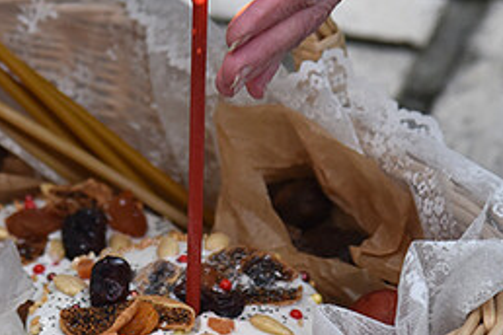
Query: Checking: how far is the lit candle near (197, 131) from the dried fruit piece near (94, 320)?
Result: approximately 9.6 cm
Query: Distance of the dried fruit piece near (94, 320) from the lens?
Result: approximately 100.1 cm
